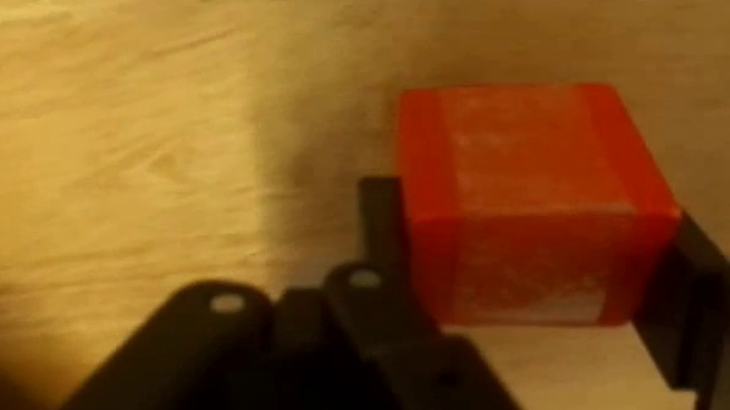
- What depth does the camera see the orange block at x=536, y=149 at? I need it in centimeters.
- 14.8cm
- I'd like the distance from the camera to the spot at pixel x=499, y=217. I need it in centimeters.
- 13.5cm
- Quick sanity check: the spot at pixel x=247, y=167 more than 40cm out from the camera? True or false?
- False
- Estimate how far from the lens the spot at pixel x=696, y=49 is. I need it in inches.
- 7.1in
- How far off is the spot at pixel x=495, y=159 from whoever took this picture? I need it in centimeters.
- 14.6cm
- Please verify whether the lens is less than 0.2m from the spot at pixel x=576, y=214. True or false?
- True
